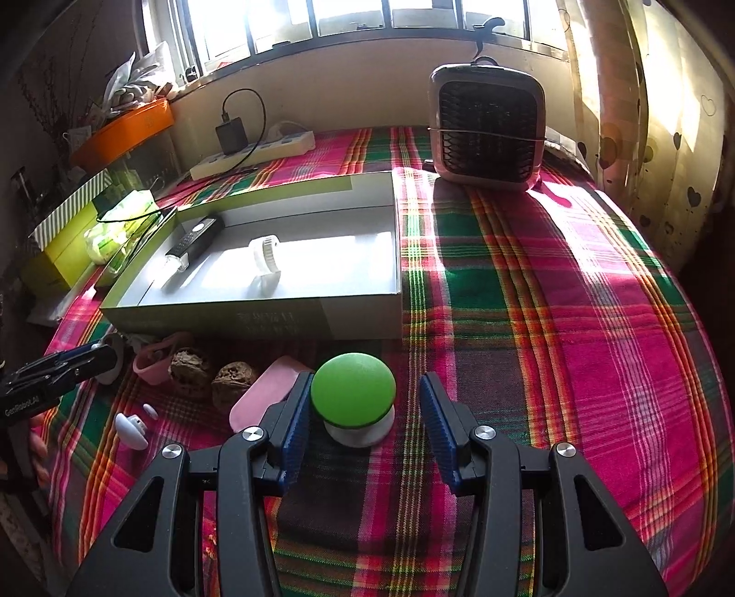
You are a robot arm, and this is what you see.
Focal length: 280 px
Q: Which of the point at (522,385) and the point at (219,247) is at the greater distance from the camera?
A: the point at (219,247)
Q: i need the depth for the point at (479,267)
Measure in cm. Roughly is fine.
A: roughly 18 cm
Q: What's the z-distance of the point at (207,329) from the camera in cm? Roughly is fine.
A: roughly 16 cm
